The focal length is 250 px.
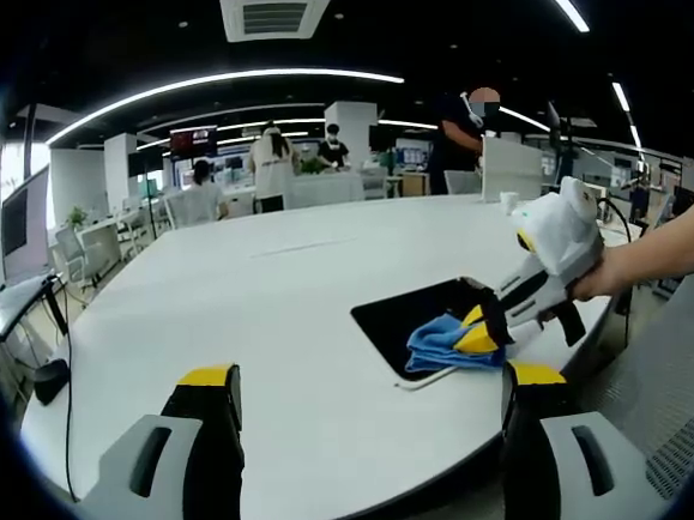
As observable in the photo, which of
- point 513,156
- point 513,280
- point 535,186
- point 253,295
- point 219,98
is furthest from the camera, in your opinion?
point 219,98

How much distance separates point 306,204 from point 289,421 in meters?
1.198

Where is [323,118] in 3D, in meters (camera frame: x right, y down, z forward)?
(-0.671, -3.614, 5.755)

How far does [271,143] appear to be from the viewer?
2.295 m

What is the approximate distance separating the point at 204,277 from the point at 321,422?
17.30 inches

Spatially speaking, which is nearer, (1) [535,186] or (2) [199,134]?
(1) [535,186]

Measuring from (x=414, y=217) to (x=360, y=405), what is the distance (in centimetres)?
81.7

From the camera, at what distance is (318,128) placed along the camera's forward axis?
228.22 inches

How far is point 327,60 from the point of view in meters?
3.593

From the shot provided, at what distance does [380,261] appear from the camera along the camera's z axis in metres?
0.531

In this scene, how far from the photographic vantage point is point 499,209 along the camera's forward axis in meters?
1.119

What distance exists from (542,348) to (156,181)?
4.633m

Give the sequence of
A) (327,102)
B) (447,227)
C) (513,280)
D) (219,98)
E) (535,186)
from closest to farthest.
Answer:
1. (513,280)
2. (447,227)
3. (535,186)
4. (219,98)
5. (327,102)

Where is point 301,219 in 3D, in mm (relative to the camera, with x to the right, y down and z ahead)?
(-178, -156, 971)

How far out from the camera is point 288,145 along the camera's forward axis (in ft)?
7.963

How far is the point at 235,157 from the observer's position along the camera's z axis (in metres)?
5.078

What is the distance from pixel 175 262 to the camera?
23.58 inches

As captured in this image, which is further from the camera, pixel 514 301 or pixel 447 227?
pixel 447 227

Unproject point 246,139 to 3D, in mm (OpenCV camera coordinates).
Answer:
(-2451, -2846, 5242)

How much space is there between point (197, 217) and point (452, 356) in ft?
7.570

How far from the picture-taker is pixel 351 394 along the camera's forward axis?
0.221 m

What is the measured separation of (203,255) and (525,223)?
0.727 m

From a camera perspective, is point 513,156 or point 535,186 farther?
point 535,186
